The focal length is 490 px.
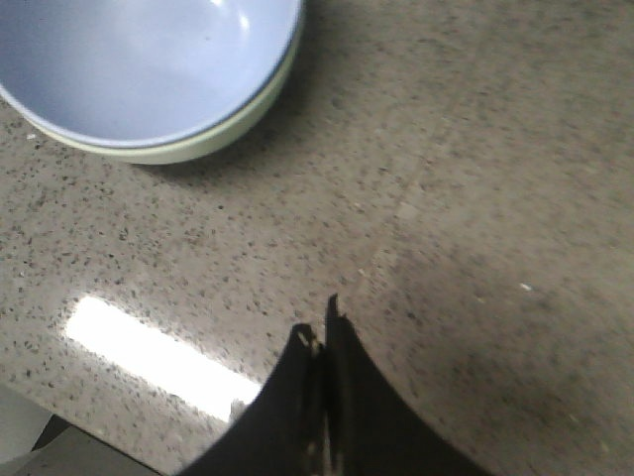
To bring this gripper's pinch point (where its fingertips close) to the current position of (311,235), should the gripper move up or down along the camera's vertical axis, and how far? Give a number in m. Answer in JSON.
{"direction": "up", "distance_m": 0.027}

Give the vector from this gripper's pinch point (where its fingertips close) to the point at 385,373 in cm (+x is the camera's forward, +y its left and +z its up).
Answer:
(11.1, -3.1, -3.6)

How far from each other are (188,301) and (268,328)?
0.042 m

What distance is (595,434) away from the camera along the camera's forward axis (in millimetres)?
219

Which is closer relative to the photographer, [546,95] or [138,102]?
[138,102]

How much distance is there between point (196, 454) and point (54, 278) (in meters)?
0.110

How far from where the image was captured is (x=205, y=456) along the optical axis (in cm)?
6.6

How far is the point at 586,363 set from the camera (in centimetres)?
22.6

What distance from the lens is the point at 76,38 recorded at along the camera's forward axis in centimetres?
23.8

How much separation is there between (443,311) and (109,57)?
20.7cm

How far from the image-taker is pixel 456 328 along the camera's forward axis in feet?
0.760

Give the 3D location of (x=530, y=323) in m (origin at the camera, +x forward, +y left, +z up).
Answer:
(0.231, -0.102, -0.046)

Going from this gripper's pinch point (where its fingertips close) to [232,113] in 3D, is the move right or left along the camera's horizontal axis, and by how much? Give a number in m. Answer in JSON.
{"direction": "left", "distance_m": 0.036}

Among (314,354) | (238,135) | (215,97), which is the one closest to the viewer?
(314,354)

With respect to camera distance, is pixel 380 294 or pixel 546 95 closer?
pixel 380 294

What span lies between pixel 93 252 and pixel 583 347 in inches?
9.44

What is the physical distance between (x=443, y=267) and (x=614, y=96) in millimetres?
130

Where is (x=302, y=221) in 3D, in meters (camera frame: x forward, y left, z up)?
(0.246, 0.006, 0.002)

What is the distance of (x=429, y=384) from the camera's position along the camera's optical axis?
226 millimetres

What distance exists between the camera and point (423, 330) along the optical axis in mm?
232

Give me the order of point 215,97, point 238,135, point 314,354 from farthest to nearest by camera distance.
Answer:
point 215,97
point 238,135
point 314,354

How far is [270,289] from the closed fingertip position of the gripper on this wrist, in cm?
12.4

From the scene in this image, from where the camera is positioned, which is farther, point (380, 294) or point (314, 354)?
point (380, 294)

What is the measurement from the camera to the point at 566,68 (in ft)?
0.859

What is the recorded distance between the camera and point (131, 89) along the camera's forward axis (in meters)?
0.240

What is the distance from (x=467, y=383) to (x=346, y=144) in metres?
0.130

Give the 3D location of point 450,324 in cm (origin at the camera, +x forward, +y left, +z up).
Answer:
(23.2, -6.5, -4.7)
